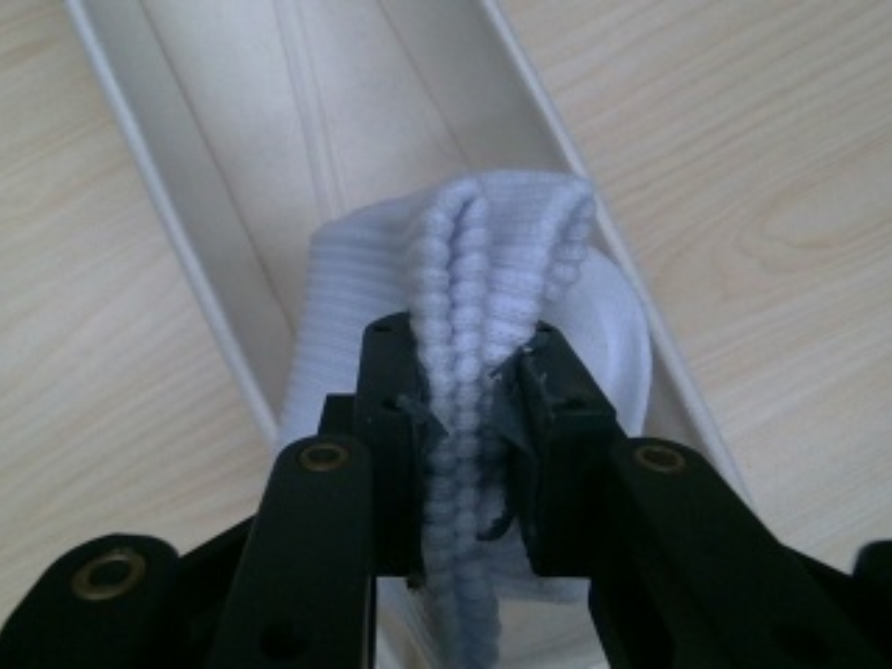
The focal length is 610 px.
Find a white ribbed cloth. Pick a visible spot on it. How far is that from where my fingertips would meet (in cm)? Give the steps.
Where the fingertips would meet: at (458, 375), depth ≈ 11.4 cm
White ribbed cloth: at (469, 255), depth ≈ 10.1 cm
Ahead = object depth − fingertip depth = 10.1 − 11.4 = -1.3 cm
Right of the fingertips ≈ 0.1 cm
Down from the fingertips ≈ -2.1 cm
Distance = √(ahead² + right² + down²) = √((-1.3)² + 0.1² + (-2.1)²) = 2.5 cm
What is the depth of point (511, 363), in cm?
9.7
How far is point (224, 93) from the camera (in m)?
0.26
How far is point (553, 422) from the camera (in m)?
0.08
